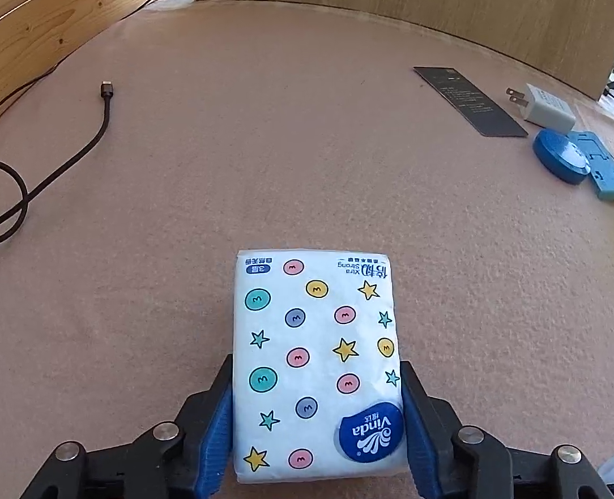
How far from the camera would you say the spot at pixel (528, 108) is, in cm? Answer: 23.0
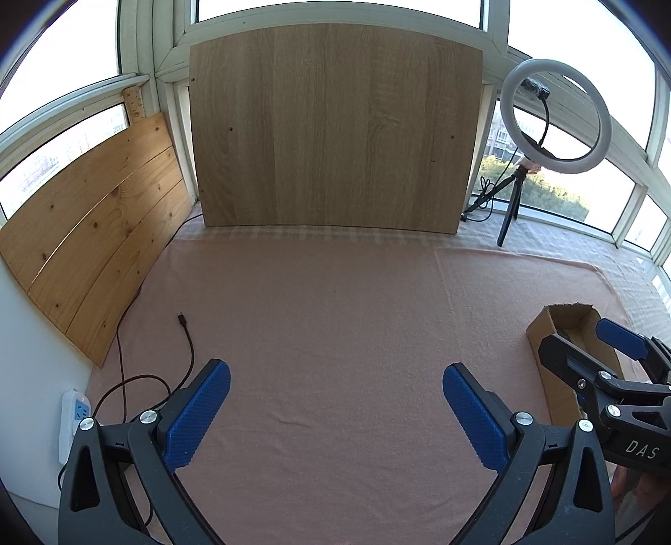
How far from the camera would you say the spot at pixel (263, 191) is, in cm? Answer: 47.0
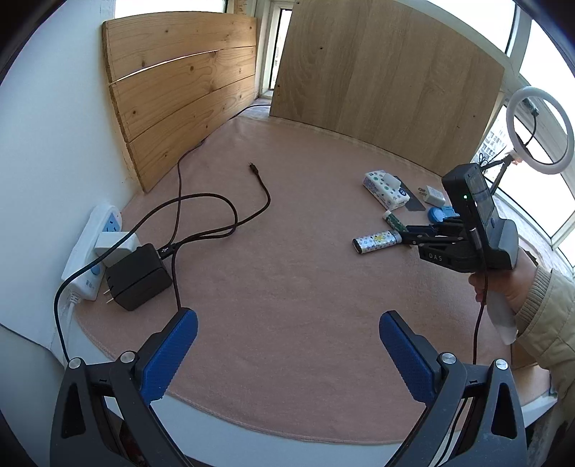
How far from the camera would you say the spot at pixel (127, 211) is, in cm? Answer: 26.4
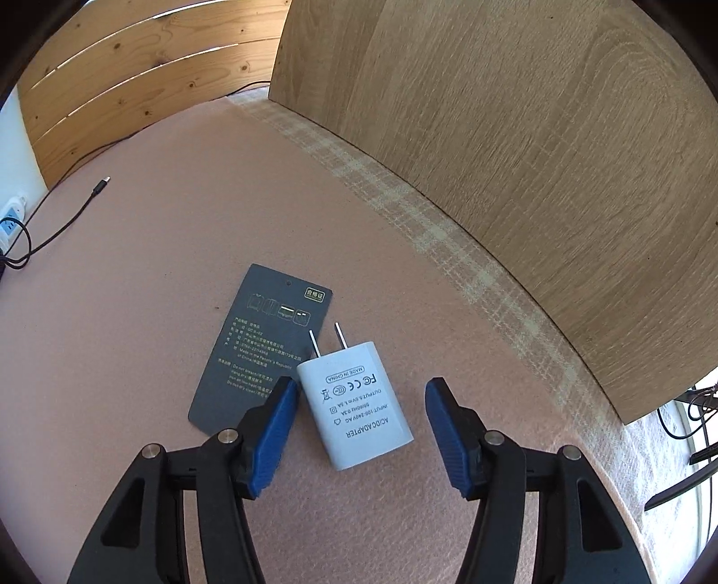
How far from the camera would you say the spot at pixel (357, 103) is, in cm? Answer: 20.6
